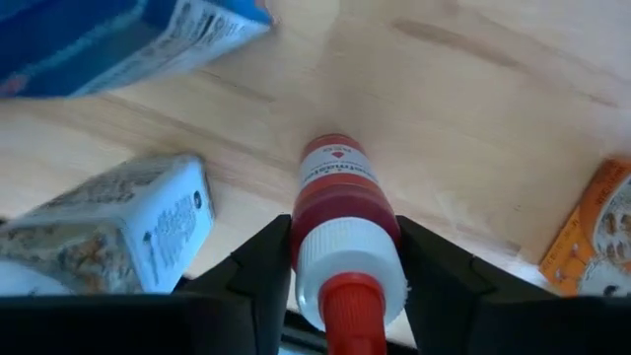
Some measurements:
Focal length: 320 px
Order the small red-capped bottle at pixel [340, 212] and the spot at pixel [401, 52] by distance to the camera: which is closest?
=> The small red-capped bottle at pixel [340, 212].
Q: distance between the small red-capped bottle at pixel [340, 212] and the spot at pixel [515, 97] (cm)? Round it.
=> 12 cm.
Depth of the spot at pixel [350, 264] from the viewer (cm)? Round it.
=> 7 cm.
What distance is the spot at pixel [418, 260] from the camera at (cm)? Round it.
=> 8 cm.
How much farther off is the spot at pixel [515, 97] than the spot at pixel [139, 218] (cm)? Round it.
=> 4 cm.
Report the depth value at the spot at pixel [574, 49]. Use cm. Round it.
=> 14 cm.
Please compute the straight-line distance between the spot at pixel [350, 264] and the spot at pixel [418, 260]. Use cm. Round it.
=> 2 cm.
